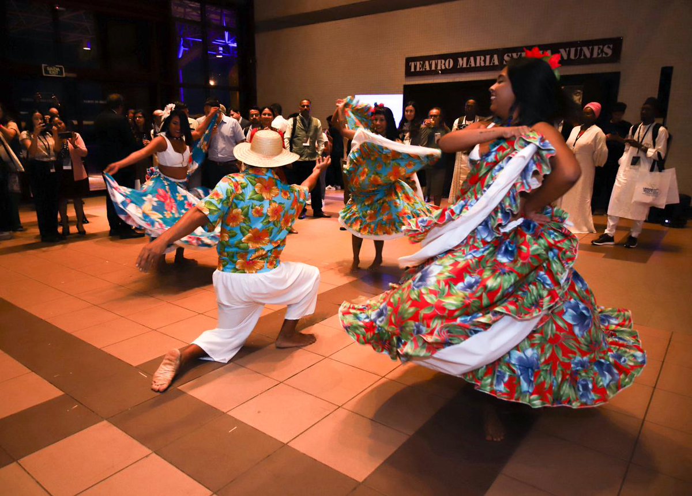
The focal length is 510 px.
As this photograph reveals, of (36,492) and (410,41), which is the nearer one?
(36,492)

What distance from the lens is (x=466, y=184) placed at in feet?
7.56

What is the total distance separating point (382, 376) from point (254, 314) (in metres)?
0.88

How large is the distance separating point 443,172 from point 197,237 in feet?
16.4

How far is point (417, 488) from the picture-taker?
2010mm

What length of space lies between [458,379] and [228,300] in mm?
1416

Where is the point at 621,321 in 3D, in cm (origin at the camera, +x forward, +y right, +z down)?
(260, 141, 38)

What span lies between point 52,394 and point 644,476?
9.47 ft

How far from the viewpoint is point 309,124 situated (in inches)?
311

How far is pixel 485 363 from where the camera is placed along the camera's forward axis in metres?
2.06

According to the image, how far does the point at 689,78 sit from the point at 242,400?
8586 millimetres

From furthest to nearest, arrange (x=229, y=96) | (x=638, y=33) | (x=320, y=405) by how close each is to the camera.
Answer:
(x=229, y=96) > (x=638, y=33) > (x=320, y=405)

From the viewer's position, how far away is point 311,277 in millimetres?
3252

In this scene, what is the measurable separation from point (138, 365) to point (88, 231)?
472cm

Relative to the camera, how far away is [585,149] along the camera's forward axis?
659 centimetres

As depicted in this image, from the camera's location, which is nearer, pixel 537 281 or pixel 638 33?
pixel 537 281

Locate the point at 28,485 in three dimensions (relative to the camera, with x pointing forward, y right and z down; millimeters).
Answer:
(2027, -1270, 951)

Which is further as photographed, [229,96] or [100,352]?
[229,96]

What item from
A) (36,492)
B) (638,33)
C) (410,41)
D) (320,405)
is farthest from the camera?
(410,41)

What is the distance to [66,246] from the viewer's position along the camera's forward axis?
6125 millimetres

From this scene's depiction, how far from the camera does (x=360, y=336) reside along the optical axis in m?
2.35

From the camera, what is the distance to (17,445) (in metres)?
2.29

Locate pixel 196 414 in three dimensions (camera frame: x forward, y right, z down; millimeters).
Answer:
(2527, -744, 831)
